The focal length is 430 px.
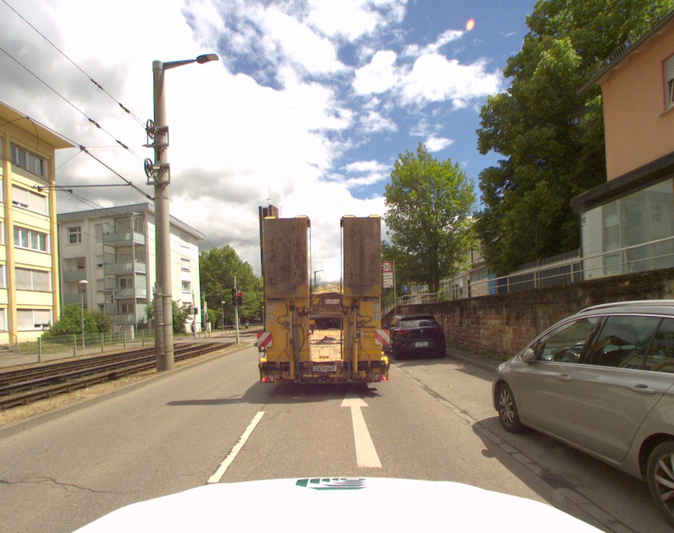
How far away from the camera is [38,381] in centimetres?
1143

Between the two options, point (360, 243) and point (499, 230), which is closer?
point (360, 243)

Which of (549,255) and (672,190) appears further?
(549,255)

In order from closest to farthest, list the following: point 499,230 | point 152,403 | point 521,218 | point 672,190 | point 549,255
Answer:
point 152,403
point 672,190
point 521,218
point 549,255
point 499,230

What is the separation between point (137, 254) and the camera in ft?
150

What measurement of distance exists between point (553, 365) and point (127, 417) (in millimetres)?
6125

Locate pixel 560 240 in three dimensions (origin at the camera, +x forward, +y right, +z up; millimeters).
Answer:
(16477, 8342, 897)

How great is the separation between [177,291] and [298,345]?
45497mm

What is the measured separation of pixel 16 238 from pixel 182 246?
24.6m

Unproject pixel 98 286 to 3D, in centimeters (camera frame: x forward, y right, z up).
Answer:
(4641, -2642, -218)

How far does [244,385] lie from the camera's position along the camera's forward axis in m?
9.54

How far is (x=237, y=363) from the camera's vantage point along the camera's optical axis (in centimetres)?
1436

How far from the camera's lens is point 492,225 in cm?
1974

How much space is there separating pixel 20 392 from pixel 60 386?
0.96 m

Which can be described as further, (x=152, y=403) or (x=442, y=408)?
(x=152, y=403)

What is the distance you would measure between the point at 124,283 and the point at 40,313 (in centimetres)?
1767

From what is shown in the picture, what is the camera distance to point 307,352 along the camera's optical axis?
27.1 feet

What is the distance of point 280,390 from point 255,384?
1.12m

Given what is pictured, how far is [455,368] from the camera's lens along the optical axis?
11633mm

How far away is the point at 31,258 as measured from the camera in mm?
28053

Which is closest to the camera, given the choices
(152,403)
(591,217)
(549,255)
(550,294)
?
(152,403)

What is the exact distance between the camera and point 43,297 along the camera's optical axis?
94.1ft

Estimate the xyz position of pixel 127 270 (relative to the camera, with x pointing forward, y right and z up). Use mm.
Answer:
(43317, -21540, -447)
